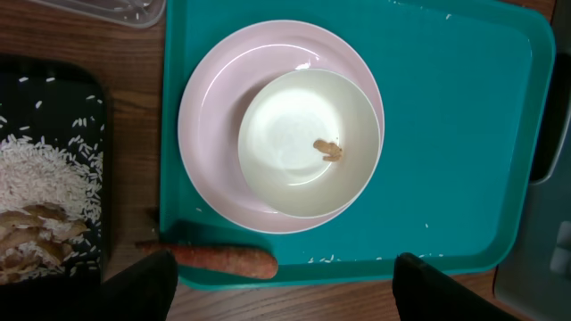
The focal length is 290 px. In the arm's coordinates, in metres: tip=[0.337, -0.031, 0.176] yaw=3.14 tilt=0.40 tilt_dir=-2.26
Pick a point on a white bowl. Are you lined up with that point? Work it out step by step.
White bowl: pixel (312, 107)
Spot straight below the gripper: (234, 170)
Offset right in the image ≈ 0.071 m
Offset up in the image ≈ 0.057 m
Image right, in the arm's axes = (cos(yaw), sin(yaw)) = (cos(3.14), sin(3.14)) = (-1.000, 0.002)
Image up, in the arm's axes = (-sin(yaw), cos(yaw)) = (-0.002, -1.000)
Move = offset right * image right + offset up * image up = 0.071 * (-1.000, 0.002) + 0.057 * (-0.002, -1.000) = (-0.071, -0.057) m
Target = tip + move = (0.337, -0.031) + (-0.071, -0.057) = (0.266, -0.088) m
Length of the move = sqrt((-0.071)^2 + (-0.057)^2) = 0.091 m
Lined up (within 0.02 m)? 0.091 >= 0.02, so no
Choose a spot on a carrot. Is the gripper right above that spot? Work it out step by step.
Carrot: pixel (248, 262)
Spot straight below the gripper: (234, 170)
Offset right in the image ≈ 0.009 m
Offset up in the image ≈ -0.080 m
Image right, in the arm's axes = (cos(yaw), sin(yaw)) = (cos(3.14), sin(3.14)) = (-1.000, 0.002)
Image up, in the arm's axes = (-sin(yaw), cos(yaw)) = (-0.002, -1.000)
Move = offset right * image right + offset up * image up = 0.009 * (-1.000, 0.002) + (-0.080) * (-0.002, -1.000) = (-0.009, 0.080) m
Target = tip + move = (0.337, -0.031) + (-0.009, 0.080) = (0.328, 0.049) m
Length of the move = sqrt((-0.009)^2 + 0.080^2) = 0.081 m
Lined up (within 0.02 m)? 0.081 >= 0.02, so no
